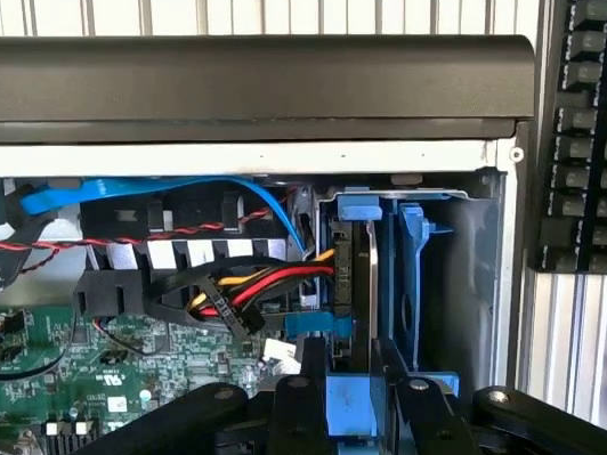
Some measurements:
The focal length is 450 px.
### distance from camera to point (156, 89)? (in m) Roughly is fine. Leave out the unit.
0.15

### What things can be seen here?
An open computer case, a green circuit board, coloured cables, blue plastic brackets, a black gripper and part of a keyboard.

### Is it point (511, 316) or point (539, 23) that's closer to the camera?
point (511, 316)

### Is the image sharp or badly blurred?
Fairly sharp

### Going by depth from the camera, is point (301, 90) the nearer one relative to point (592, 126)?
Yes.

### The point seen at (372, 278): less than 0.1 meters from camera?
No.

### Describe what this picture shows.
A black gripper reaches into an open computer case with blue plastic parts, coloured cables and a green circuit board, with a black keyboard partly visible to the right.

